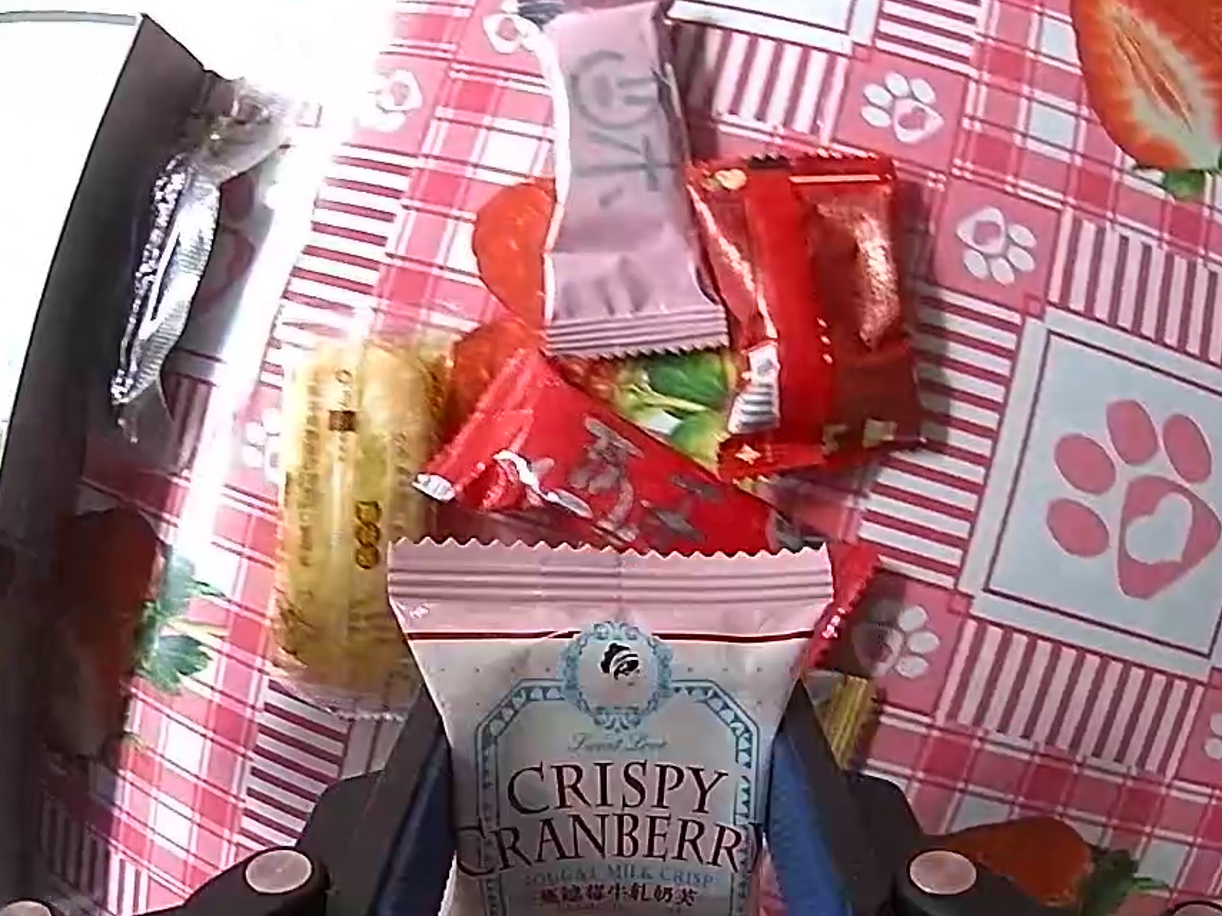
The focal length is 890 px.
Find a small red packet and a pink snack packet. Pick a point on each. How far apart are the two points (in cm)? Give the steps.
Small red packet: pixel (797, 232), depth: about 20.5 cm
Pink snack packet: pixel (621, 245), depth: about 21.9 cm
Gap in the image plane: about 4.2 cm
Depth gap = 21.9 - 20.5 = 1.4 cm
Distance = sqrt(gap in the image plane^2 + depth gap^2) = sqrt(4.2^2 + 1.4^2) = 4.4 cm
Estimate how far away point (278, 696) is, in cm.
23.5
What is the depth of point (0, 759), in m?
0.23
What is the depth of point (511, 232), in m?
0.23
